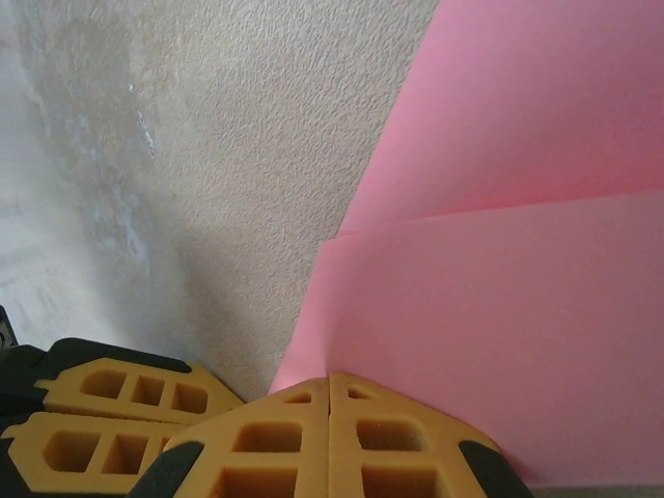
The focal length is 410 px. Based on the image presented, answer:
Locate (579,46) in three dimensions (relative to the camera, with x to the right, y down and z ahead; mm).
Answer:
(28, -22, 45)

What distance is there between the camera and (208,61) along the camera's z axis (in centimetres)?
8.4

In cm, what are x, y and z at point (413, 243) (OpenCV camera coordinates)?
(1.4, -0.1, 6.6)

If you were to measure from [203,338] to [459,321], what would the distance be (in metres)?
0.088

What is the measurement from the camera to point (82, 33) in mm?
112

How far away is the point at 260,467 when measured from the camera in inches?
2.32

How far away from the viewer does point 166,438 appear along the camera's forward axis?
4.07 inches

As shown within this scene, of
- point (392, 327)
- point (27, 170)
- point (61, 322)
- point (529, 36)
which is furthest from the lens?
point (61, 322)

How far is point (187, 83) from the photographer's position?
0.298 feet

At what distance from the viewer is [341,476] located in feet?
0.180

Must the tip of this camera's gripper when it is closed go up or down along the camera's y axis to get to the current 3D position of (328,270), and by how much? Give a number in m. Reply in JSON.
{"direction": "up", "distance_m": 0.029}

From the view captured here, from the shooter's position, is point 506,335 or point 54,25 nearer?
point 506,335

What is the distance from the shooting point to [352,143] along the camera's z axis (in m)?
0.069

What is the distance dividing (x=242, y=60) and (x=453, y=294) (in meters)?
0.058

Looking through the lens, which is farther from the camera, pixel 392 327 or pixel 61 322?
pixel 61 322

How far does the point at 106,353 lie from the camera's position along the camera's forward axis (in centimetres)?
12.5

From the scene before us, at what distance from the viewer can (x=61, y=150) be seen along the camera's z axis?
14.9 cm

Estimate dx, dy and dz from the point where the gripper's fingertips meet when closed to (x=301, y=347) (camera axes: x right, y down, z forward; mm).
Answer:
(-7, -11, 1)

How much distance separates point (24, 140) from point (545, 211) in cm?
20.1

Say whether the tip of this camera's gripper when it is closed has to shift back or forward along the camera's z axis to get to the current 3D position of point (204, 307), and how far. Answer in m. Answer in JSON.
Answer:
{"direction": "forward", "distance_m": 0.027}

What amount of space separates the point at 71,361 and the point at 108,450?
3.5 centimetres

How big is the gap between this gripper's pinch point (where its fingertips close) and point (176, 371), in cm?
5.9

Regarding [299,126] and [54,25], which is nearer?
[299,126]

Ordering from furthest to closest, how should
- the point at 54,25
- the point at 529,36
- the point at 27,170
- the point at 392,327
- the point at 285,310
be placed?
the point at 27,170 → the point at 54,25 → the point at 285,310 → the point at 392,327 → the point at 529,36

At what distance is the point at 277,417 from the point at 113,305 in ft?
0.420

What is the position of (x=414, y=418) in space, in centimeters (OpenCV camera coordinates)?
(1.5, 3.0, 7.1)

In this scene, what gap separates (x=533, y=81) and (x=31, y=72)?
6.50 inches
